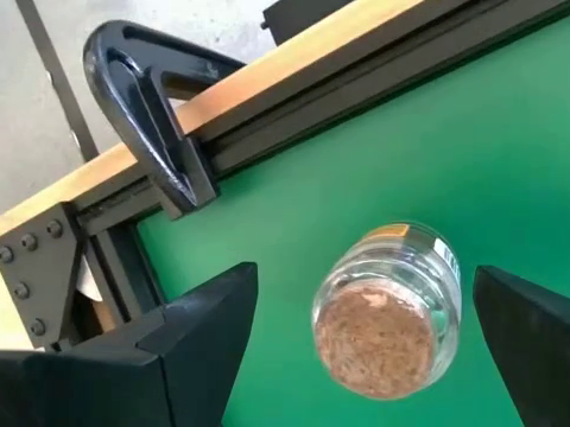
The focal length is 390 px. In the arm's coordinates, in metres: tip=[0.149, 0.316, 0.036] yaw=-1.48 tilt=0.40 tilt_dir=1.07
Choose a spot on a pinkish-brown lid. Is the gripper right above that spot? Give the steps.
Pinkish-brown lid: pixel (388, 323)
Spot straight below the gripper: (359, 284)
Gap right in the image ≈ 0.011 m
Gap up in the image ≈ -0.003 m
Image right, in the arm's axes = (cos(yaw), sin(yaw)) = (cos(-1.48), sin(-1.48)) = (0.091, -0.996)
Image up, in the arm's axes = (-sin(yaw), cos(yaw)) = (0.996, 0.091)
Move = gap right × image right + gap up × image up = 0.011 × (0.091, -0.996) + (-0.003) × (0.996, 0.091) = (-0.002, -0.011) m
New position = tip + move = (0.149, 0.316) + (-0.002, -0.011) = (0.147, 0.305) m
Distance to move = √((-0.002)² + (-0.011)²) = 0.011 m
Lined up (within 0.02 m)? 0.011 < 0.02, so yes
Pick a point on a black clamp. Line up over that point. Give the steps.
Black clamp: pixel (152, 123)
Spot straight below the gripper: (359, 284)
Gap right in the image ≈ -0.086 m
Gap up in the image ≈ 0.051 m
Image right, in the arm's axes = (cos(yaw), sin(yaw)) = (cos(-1.48), sin(-1.48)) = (0.091, -0.996)
Image up, in the arm's axes = (-sin(yaw), cos(yaw)) = (0.996, 0.091)
Move = gap right × image right + gap up × image up = -0.086 × (0.091, -0.996) + 0.051 × (0.996, 0.091) = (0.043, 0.090) m
New position = tip + move = (0.149, 0.316) + (0.043, 0.090) = (0.192, 0.406) m
Distance to move = √(0.043² + 0.090²) = 0.100 m
Lined up already (within 0.02 m)? 0.100 ≥ 0.02, so no
